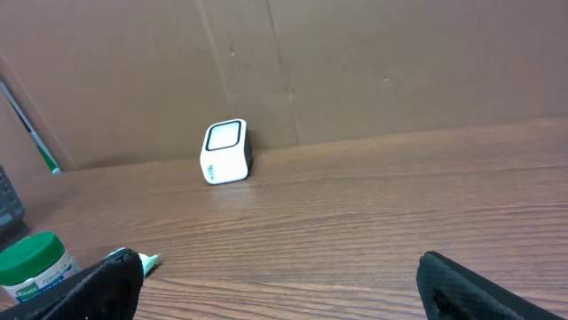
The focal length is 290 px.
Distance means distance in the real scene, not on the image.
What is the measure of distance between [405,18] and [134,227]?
59.7 centimetres

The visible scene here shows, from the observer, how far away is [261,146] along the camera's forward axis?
0.687 m

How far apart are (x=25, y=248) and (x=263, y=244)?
0.946ft

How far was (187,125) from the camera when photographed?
0.719 metres

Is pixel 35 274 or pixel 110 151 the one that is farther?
pixel 110 151

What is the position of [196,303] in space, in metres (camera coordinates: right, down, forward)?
(-0.095, 0.162, 0.321)

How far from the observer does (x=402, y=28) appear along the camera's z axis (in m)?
0.508

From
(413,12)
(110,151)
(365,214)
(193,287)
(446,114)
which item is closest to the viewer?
(193,287)

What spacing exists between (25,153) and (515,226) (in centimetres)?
121.0

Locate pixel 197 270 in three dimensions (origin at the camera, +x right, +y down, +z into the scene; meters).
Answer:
(-0.108, 0.144, 0.369)

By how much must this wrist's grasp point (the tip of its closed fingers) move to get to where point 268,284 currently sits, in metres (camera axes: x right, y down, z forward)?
(-0.014, 0.107, 0.228)

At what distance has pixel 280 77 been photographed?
601 mm

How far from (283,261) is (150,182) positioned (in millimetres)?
440

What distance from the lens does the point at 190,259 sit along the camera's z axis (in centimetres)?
39.2

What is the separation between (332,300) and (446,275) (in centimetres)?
23.6

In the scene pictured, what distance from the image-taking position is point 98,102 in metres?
0.761

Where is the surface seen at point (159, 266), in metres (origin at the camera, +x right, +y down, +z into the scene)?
(-0.168, 0.147, 0.393)

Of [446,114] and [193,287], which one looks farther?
[446,114]

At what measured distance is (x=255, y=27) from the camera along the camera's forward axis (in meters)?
0.567

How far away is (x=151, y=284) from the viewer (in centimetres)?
36.3

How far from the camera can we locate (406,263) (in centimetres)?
30.5

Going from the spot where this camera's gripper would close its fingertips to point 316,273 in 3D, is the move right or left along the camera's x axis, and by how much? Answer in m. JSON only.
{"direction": "right", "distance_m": 0.039}

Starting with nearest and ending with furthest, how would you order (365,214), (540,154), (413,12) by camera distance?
(365,214)
(540,154)
(413,12)

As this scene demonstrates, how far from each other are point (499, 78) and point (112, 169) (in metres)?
0.932

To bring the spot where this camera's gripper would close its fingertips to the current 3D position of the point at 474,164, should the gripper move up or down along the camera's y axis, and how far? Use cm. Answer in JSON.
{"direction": "up", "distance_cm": 2.5}

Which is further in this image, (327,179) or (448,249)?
(327,179)

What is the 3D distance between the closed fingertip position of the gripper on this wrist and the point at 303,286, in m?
0.239
